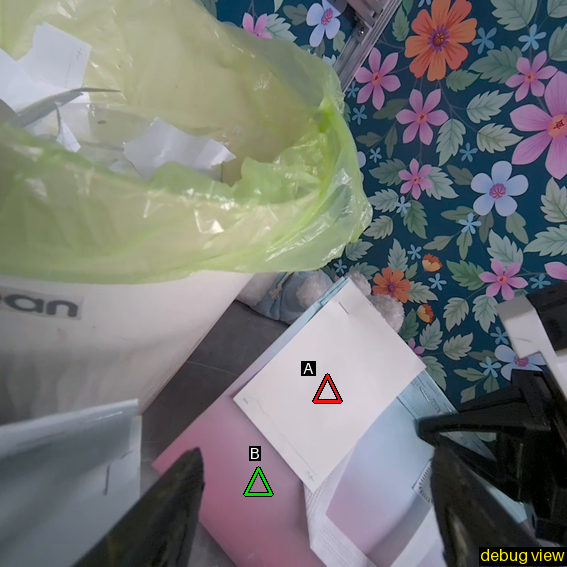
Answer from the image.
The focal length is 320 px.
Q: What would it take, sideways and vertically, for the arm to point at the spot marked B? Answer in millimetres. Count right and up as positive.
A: (-44, -121)
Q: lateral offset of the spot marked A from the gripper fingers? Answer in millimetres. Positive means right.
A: 3
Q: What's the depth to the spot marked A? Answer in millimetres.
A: 229
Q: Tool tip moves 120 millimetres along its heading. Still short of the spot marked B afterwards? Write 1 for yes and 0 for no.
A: 0
